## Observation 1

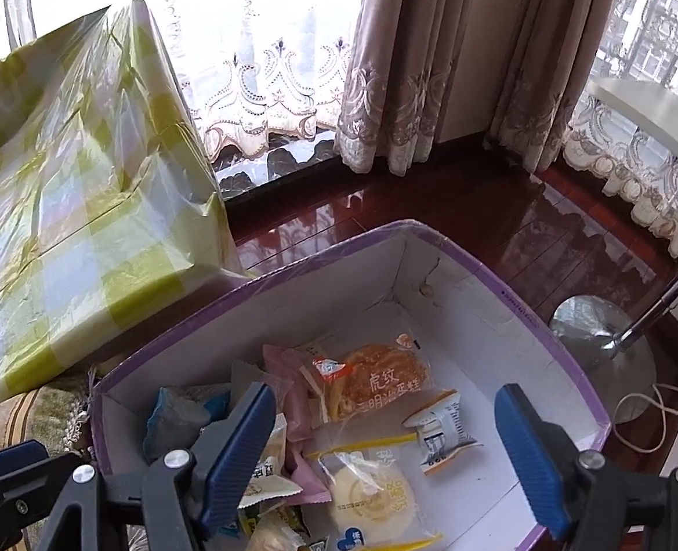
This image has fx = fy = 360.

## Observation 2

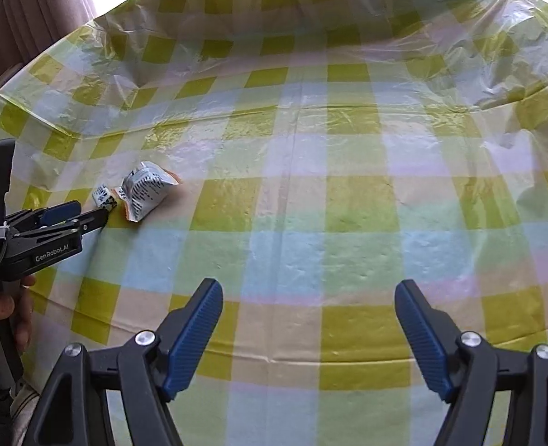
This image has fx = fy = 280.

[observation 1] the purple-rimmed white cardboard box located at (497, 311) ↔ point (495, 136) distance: 143.2 cm.
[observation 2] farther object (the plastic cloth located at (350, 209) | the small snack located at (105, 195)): The small snack.
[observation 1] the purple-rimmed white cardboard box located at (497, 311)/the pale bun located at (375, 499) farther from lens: The purple-rimmed white cardboard box.
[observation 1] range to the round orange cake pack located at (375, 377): 27.1 cm.
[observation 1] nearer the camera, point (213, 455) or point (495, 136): Point (213, 455).
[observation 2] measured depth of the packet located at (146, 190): 23.9 cm.
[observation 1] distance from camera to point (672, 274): 102.2 cm.
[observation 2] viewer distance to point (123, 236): 24.1 cm.
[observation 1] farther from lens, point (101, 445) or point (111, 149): Point (111, 149).
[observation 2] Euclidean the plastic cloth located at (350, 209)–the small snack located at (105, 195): 24.8 cm.
